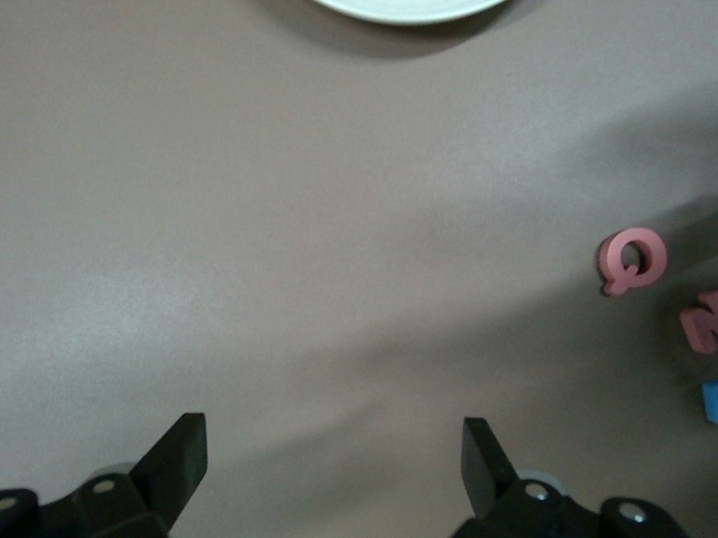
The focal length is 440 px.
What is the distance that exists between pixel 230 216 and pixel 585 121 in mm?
201

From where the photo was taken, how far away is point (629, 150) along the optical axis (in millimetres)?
238

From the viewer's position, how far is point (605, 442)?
0.240 m

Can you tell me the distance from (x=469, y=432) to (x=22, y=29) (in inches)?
11.66

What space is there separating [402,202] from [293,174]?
61 mm

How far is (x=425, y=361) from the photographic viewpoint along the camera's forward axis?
0.238 meters

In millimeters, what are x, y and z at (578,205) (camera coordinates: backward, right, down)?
(-238, 119, -38)

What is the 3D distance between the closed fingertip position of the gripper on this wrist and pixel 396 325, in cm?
8.6

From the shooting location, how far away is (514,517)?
9.5cm

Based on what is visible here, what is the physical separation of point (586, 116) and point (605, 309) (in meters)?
0.108

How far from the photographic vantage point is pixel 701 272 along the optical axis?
0.240 m

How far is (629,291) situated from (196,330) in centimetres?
23.9

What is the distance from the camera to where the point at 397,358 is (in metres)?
0.238

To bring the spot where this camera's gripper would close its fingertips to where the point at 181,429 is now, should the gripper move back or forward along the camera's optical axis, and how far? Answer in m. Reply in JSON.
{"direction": "back", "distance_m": 0.030}

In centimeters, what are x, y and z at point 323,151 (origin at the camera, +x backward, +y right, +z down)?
(-23.5, -2.1, -6.6)

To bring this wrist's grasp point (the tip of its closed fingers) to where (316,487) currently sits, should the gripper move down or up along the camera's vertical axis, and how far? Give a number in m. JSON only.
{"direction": "down", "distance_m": 0.055}

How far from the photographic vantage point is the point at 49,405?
236 mm

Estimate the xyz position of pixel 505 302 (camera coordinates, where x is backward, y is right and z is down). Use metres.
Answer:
(-0.238, 0.078, 0.016)

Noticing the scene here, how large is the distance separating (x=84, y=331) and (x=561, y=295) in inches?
10.32

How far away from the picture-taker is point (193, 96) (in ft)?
0.765

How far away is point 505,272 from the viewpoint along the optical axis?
0.238m

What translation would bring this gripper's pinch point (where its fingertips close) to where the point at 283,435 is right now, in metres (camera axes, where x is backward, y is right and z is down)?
(-0.073, -0.033, 0.027)
